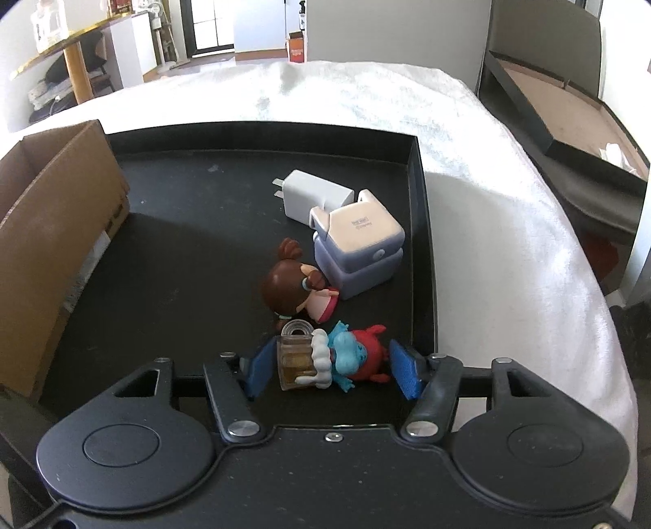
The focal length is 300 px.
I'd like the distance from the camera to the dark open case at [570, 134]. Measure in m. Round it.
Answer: It's roughly 0.40 m from the lens.
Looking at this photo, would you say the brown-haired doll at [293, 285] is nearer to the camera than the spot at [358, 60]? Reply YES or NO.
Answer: YES
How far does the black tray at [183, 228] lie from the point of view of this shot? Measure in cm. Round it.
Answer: 22 cm from the camera.
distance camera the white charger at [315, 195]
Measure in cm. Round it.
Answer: The depth is 20 cm.
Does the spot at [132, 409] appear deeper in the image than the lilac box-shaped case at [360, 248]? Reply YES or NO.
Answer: NO
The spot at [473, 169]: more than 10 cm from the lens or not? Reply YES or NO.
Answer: YES
